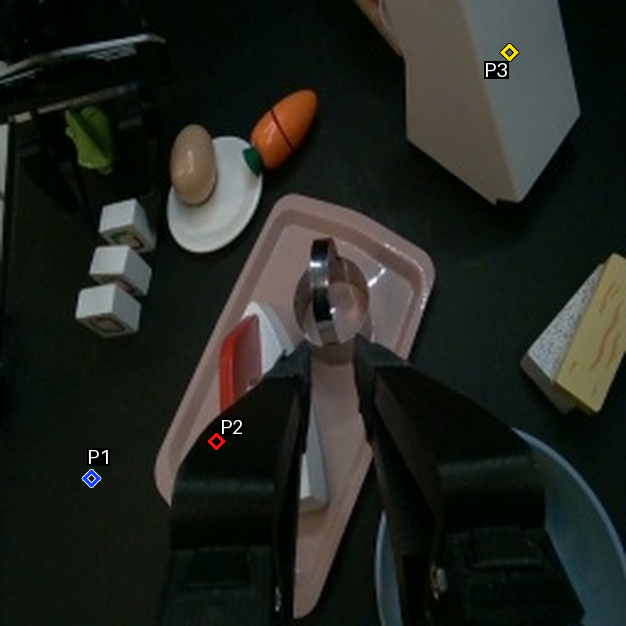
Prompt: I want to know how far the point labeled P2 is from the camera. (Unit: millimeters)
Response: ~81 millimetres

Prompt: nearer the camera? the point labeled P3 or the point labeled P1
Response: the point labeled P3

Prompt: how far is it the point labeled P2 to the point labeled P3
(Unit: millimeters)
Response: ~278 millimetres

